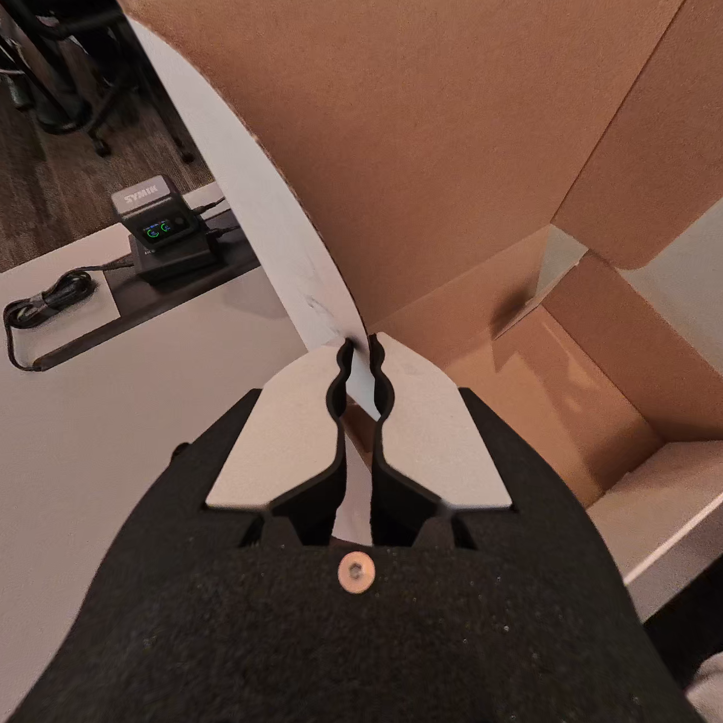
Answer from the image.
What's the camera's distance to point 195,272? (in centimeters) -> 43.1 centimeters
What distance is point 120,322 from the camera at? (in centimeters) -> 40.7 centimeters
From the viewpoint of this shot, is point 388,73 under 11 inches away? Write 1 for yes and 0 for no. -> 1
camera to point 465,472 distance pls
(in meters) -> 0.069 meters
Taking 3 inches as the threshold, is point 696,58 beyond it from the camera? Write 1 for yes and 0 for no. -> 1
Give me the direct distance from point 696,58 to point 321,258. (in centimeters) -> 25.9 centimeters
